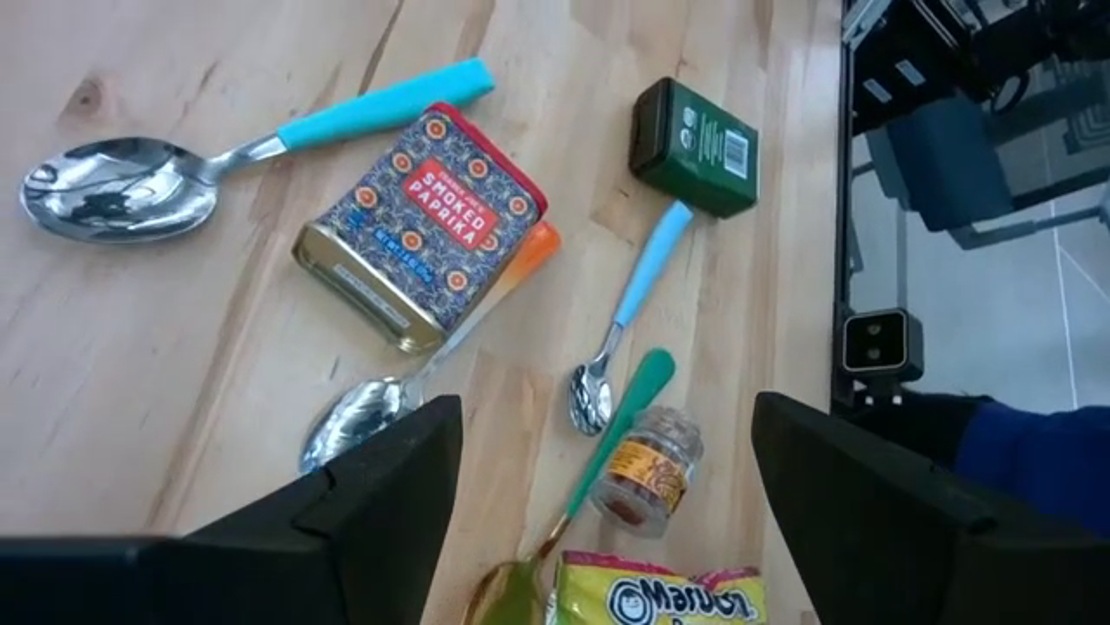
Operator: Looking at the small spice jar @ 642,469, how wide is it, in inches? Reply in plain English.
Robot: It's about 1.5 in across.
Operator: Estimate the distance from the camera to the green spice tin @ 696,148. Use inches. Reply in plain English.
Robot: I'd estimate 13.2 in.
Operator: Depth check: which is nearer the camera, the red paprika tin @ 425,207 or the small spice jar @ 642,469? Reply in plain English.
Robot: Should be the red paprika tin.
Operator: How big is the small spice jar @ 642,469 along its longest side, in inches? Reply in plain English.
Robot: I'd say 2.4 in.
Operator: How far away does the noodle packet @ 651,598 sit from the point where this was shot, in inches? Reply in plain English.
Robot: The noodle packet @ 651,598 sits about 9.6 in away.
